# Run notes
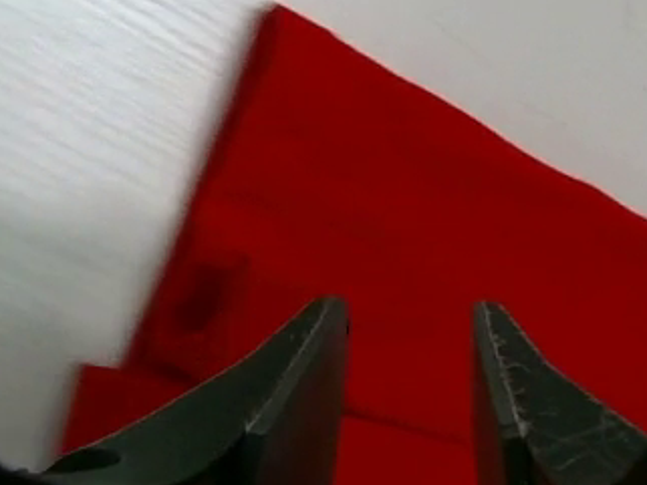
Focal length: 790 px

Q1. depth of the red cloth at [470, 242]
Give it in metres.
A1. 0.278 m

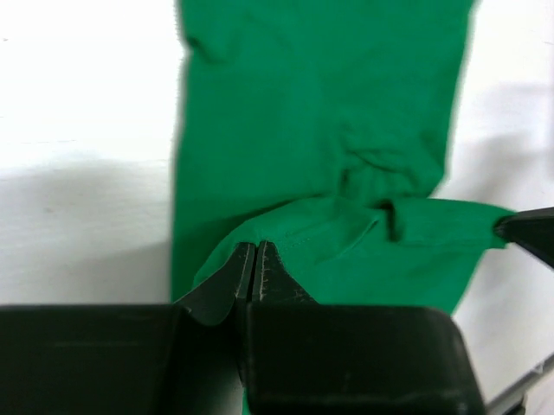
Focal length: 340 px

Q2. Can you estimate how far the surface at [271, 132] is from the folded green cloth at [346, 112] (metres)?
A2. 0.058 m

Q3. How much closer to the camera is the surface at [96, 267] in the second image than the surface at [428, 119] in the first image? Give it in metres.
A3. 0.093 m

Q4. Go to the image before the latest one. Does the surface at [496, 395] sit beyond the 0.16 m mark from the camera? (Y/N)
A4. N

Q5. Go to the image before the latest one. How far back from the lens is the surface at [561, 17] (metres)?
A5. 0.294 m

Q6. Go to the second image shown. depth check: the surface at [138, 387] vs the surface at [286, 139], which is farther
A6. The surface at [286, 139]

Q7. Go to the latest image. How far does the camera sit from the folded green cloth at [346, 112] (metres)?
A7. 0.217 m

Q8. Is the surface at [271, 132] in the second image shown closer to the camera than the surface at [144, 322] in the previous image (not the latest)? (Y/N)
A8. Y

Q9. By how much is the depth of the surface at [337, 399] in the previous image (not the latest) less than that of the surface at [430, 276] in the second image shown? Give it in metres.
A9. 0.143 m

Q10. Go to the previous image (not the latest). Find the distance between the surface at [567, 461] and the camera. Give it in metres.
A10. 0.072 m

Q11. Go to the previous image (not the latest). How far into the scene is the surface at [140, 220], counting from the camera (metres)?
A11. 0.224 m

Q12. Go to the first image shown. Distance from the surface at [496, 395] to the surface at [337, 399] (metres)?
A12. 0.051 m

